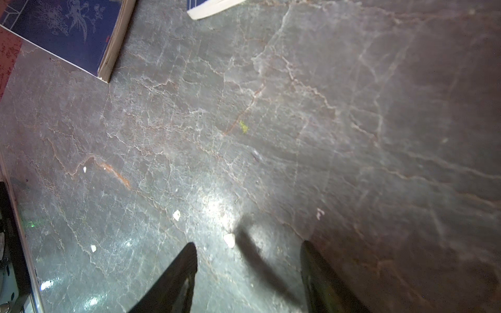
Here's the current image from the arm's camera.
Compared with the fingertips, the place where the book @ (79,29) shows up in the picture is higher.
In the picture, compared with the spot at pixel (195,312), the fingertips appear higher.
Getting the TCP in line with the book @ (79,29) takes 7.2 in left and 4.6 in up.
